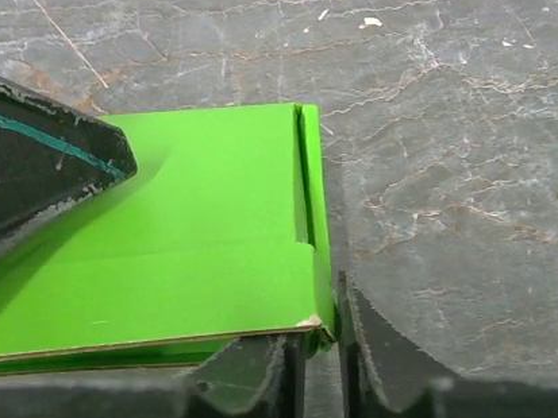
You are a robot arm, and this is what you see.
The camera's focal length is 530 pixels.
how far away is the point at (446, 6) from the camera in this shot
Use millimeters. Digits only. 252
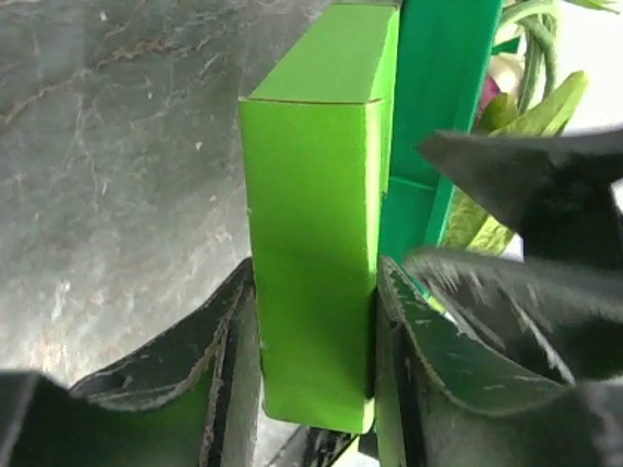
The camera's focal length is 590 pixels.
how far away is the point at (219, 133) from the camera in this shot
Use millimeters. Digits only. 204
